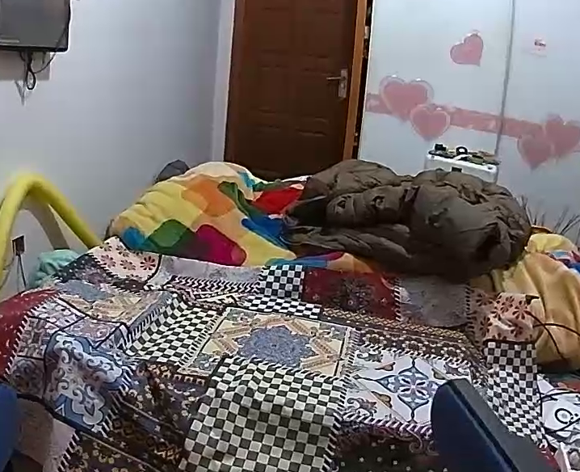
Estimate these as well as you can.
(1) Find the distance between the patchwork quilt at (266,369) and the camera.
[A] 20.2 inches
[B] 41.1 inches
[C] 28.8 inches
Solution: C
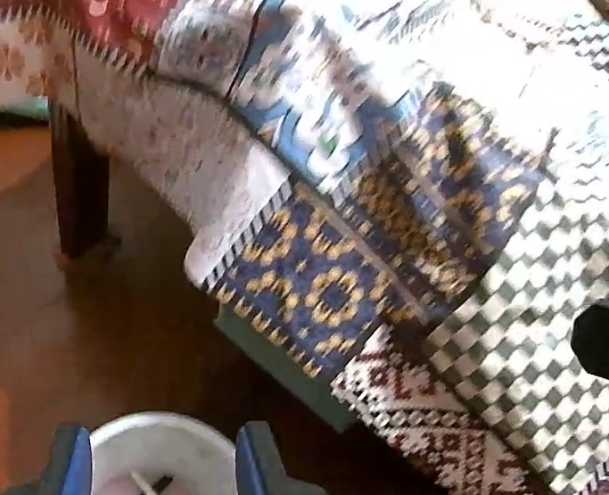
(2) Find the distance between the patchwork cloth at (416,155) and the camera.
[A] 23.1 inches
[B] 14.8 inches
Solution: B
